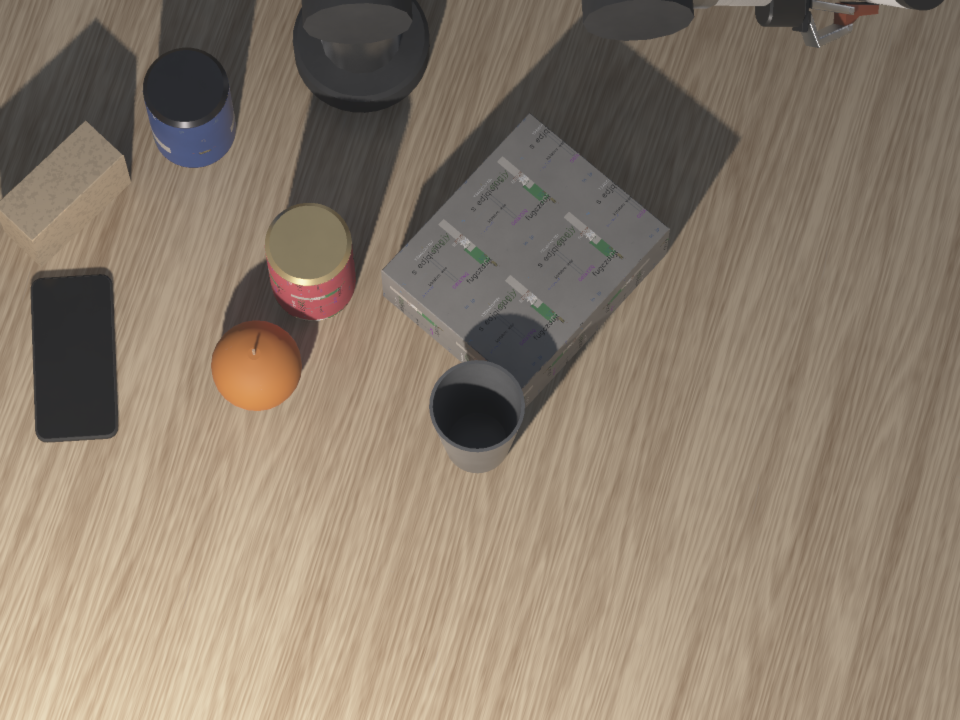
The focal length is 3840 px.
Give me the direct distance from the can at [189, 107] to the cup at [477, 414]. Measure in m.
0.36 m
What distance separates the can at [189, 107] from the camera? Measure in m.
3.29 m
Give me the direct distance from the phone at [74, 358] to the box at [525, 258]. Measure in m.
0.40 m
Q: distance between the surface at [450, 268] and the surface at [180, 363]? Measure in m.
0.25 m
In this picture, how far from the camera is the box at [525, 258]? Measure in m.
3.29 m
